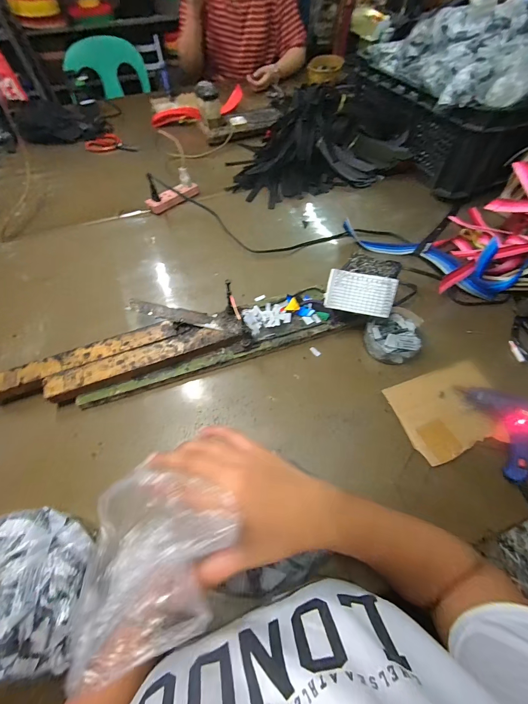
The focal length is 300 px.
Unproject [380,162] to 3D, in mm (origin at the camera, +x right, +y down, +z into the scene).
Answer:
(317, -517, 807)

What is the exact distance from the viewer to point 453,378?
0.480 m

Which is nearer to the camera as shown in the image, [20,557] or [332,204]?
[20,557]

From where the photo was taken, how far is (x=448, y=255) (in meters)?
0.619

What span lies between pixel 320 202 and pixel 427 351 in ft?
1.608

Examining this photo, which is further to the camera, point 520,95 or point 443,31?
point 443,31

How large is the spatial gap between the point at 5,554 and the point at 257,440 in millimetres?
307

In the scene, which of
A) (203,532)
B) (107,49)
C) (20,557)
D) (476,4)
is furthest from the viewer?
(107,49)

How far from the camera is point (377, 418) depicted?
0.461 meters

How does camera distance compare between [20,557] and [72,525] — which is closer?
[20,557]

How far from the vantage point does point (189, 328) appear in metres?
0.516

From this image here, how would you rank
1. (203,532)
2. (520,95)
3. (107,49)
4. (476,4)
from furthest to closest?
1. (107,49)
2. (476,4)
3. (520,95)
4. (203,532)

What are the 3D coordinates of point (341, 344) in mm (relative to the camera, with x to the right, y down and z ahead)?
(139, -14, 529)

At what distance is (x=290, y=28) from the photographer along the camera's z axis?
4.117ft

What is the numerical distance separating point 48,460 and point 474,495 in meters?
0.608

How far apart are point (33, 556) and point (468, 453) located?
22.06 inches

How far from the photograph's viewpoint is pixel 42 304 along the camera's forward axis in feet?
2.642

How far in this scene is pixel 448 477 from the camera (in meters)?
0.415

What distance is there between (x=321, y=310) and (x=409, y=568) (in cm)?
39.0

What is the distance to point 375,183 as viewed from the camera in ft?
2.628

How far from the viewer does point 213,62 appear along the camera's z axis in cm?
131.1

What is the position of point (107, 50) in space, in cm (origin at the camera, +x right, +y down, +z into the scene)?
(-78.6, -151.6, 148.6)

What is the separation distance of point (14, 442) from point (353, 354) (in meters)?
0.559
